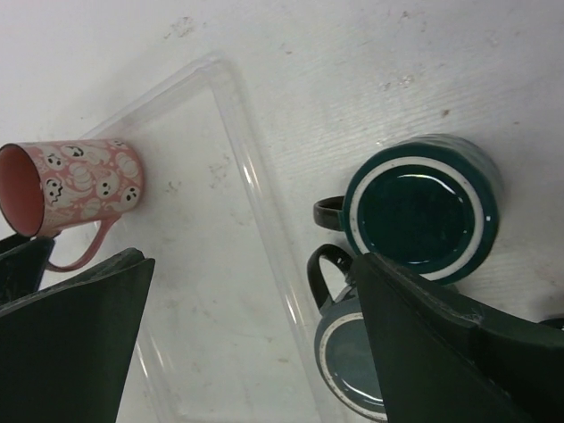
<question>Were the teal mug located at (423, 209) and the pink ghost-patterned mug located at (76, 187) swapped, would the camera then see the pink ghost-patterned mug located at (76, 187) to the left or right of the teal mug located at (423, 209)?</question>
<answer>right</answer>
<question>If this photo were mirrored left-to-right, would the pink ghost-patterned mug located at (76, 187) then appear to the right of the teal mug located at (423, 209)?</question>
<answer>yes</answer>
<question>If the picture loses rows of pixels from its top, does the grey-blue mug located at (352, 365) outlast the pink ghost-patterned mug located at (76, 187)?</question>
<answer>yes</answer>
